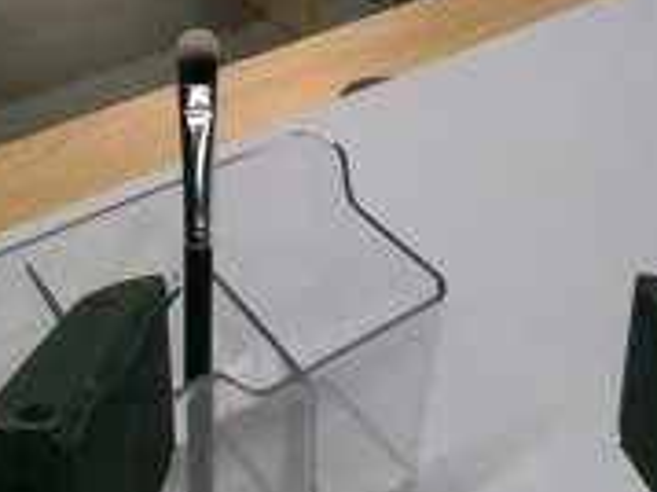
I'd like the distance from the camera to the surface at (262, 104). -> ~18.0 inches.
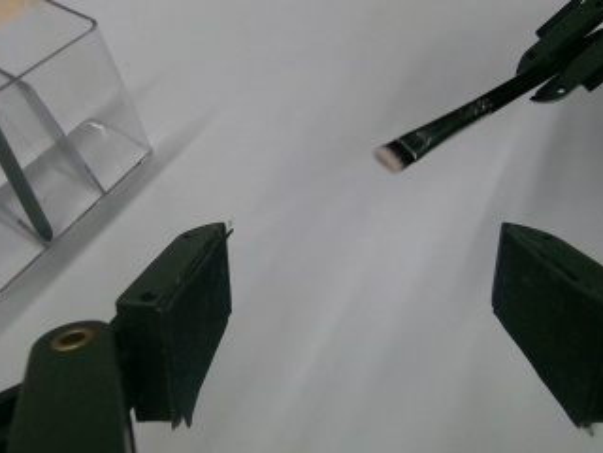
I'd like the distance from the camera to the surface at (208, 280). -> ~3.4 inches.
